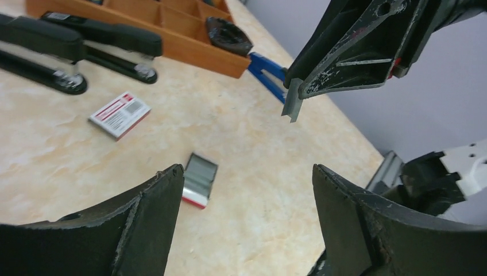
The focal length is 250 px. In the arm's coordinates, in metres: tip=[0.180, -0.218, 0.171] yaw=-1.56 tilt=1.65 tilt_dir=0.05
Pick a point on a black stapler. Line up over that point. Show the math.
Black stapler: pixel (124, 47)
Where the gripper would land: (168, 256)
Error right in the picture ~ -0.129 m
Error up in the picture ~ 0.225 m
Picture right, in the arm's axes = (cos(yaw), sin(yaw)) = (cos(-1.56), sin(-1.56)) = (0.011, -1.000)
Picture up, in the arm's axes = (-sin(yaw), cos(yaw)) = (1.000, 0.011)
Move = error right * picture right + error up * picture up = -0.129 * (0.011, -1.000) + 0.225 * (1.000, 0.011) = (0.224, 0.131) m
New position = tip + move = (0.180, -0.218) + (0.224, 0.131) = (0.404, -0.087) m
Distance to move = sqrt(0.224**2 + 0.131**2) = 0.259 m
Already lined up (within 0.02 m)? 0.259 >= 0.02, so no
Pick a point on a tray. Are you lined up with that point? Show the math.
Tray: pixel (171, 17)
Where the gripper would land: (168, 256)
Error right in the picture ~ -0.101 m
Error up in the picture ~ 0.404 m
Picture right, in the arm's axes = (cos(yaw), sin(yaw)) = (cos(-1.56), sin(-1.56)) = (0.011, -1.000)
Picture up, in the arm's axes = (-sin(yaw), cos(yaw)) = (1.000, 0.011)
Move = error right * picture right + error up * picture up = -0.101 * (0.011, -1.000) + 0.404 * (1.000, 0.011) = (0.403, 0.105) m
New position = tip + move = (0.180, -0.218) + (0.403, 0.105) = (0.583, -0.113) m
Distance to move = sqrt(0.403**2 + 0.105**2) = 0.416 m
Lined up (within 0.02 m)? 0.416 >= 0.02, so no
